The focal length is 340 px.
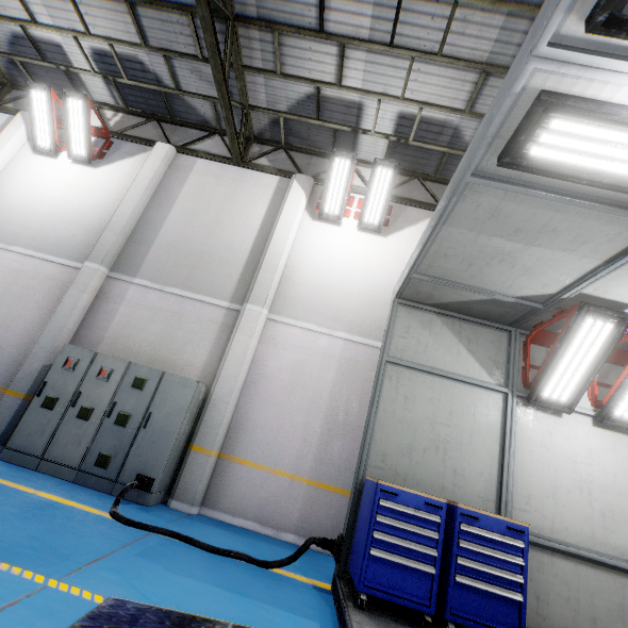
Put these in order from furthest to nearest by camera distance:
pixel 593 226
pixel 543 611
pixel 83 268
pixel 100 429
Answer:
1. pixel 83 268
2. pixel 100 429
3. pixel 543 611
4. pixel 593 226

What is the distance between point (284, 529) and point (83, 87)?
1254 cm

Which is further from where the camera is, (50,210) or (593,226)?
(50,210)

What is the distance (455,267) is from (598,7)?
286 cm

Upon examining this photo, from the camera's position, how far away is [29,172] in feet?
29.7

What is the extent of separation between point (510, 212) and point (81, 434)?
7.33 meters

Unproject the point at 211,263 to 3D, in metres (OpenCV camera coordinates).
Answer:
(-2.45, -1.20, 8.13)

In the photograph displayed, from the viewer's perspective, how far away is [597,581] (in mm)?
4239

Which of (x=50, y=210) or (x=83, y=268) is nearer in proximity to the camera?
(x=83, y=268)

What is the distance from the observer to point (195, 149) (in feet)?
31.1

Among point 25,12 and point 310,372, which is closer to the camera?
point 310,372

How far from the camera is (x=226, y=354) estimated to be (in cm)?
706

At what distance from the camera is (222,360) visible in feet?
23.1

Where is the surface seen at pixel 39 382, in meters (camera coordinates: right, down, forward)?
(-5.52, 1.39, 6.79)

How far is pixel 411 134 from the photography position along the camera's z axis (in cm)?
839

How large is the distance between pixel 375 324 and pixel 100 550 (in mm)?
5942

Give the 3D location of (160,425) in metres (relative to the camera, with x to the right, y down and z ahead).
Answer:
(-2.77, 2.01, 6.06)

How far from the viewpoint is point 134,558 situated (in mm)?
3520

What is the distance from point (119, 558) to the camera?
3.42 metres

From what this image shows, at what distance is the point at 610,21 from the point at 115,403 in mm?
7552

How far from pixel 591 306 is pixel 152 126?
11.2m

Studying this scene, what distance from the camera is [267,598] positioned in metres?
3.49

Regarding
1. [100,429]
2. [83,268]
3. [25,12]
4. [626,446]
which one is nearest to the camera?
[626,446]
